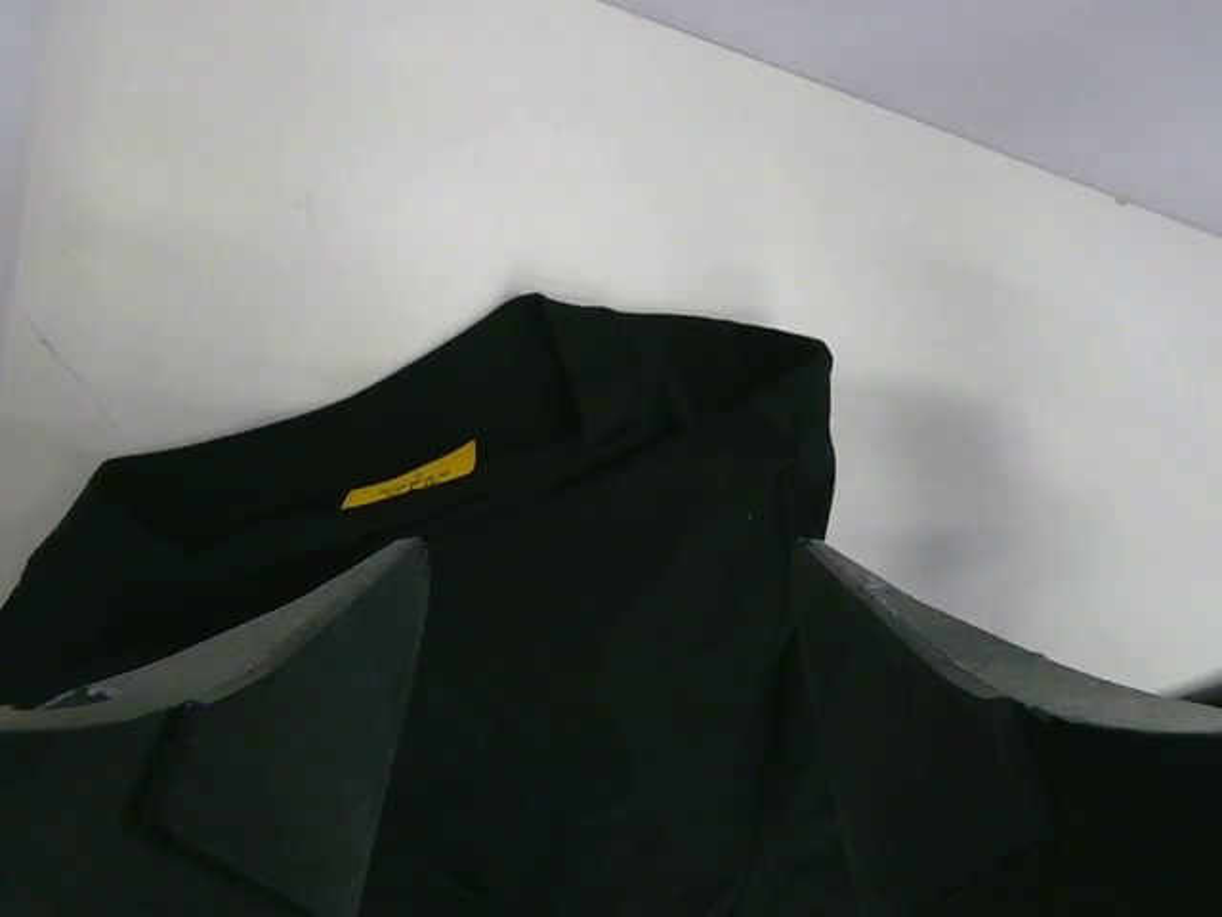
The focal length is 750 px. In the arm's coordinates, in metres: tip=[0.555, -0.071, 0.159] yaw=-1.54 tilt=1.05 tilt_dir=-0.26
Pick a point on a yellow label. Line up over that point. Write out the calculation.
Yellow label: at (409, 478)
Where the gripper would land: (456, 551)
Gap right in the picture ~ -0.015 m
Gap up in the picture ~ 0.024 m
Picture right, in the arm's axes = (cos(yaw), sin(yaw)) = (cos(-1.54), sin(-1.54)) = (0.031, -1.000)
Picture up, in the arm's axes = (-sin(yaw), cos(yaw)) = (1.000, 0.031)
Move = gap right * picture right + gap up * picture up = -0.015 * (0.031, -1.000) + 0.024 * (1.000, 0.031) = (0.024, 0.016) m
New position = tip + move = (0.555, -0.071) + (0.024, 0.016) = (0.579, -0.055) m
Distance to move = sqrt(0.024**2 + 0.016**2) = 0.029 m
Lined up before moving (within 0.02 m)? 0.029 >= 0.02, so no
